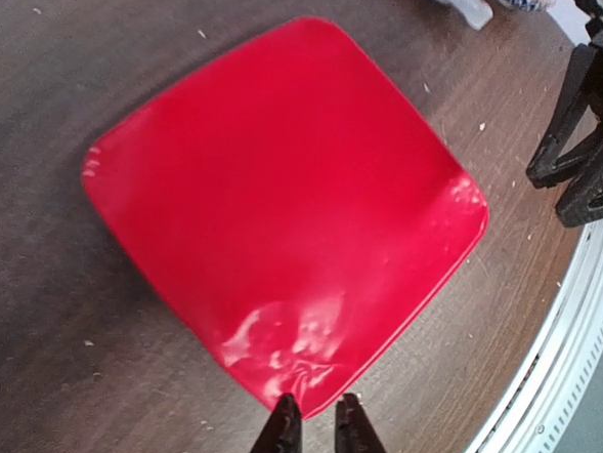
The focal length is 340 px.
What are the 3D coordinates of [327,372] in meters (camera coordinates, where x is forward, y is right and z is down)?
(0.163, 0.012, 0.073)

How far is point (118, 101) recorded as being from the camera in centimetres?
22.6

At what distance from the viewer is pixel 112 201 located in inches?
6.12

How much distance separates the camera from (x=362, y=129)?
19.2 cm

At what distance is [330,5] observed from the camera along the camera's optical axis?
28.5 cm

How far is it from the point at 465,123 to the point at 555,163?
16.0 cm

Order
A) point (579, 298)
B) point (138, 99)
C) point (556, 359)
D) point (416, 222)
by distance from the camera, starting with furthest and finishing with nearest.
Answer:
point (579, 298)
point (556, 359)
point (138, 99)
point (416, 222)

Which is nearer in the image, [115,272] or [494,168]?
[115,272]

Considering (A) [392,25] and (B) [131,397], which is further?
(A) [392,25]

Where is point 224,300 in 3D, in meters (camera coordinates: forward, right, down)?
(0.160, -0.037, 0.035)

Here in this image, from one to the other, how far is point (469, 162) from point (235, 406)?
277 millimetres

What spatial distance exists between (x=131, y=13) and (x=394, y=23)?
0.25 m

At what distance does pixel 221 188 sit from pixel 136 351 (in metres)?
0.13

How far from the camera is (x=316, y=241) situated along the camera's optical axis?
175 millimetres

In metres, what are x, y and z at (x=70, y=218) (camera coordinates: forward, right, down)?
(0.205, -0.162, -0.006)

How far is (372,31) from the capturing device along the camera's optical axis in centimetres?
28.9

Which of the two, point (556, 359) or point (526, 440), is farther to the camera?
point (556, 359)

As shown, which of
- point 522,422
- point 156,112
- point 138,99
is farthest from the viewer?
point 522,422

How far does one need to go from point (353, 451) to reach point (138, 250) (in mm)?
133

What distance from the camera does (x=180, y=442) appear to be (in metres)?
0.19

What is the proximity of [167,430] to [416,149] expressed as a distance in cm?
24.5

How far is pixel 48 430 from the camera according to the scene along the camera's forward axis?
17.2 centimetres

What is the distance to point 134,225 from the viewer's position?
0.512 ft
